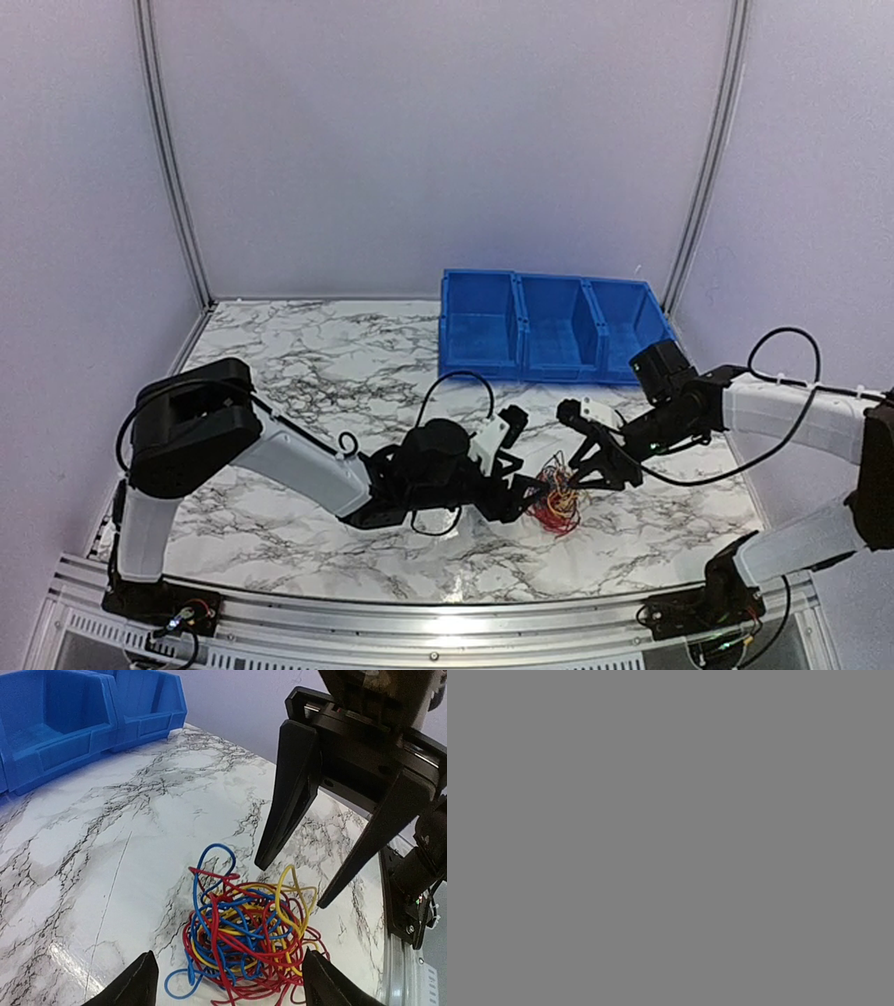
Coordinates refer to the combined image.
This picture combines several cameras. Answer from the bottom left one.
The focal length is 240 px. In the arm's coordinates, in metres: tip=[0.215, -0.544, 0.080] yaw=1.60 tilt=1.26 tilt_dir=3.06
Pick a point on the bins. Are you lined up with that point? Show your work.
Bins: pixel (70, 719)
Going straight down, the gripper lands at: (198, 990)
Gap right in the image ≈ -0.243 m
Gap up in the image ≈ 0.293 m
Image right, in the arm's axes = (cos(yaw), sin(yaw)) = (cos(1.60), sin(1.60)) = (-0.029, 1.000)
Image up, in the arm's axes = (-sin(yaw), cos(yaw)) = (-1.000, -0.029)
Move = gap right × image right + gap up × image up = -0.243 × (-0.029, 1.000) + 0.293 × (-1.000, -0.029) = (-0.286, -0.251) m
Target = tip + move = (0.215, -0.544) + (-0.286, -0.251) = (-0.071, -0.795) m
Length of the move = √((-0.286)² + (-0.251)²) = 0.381 m
Lined up (within 0.02 m)? 0.381 ≥ 0.02, so no
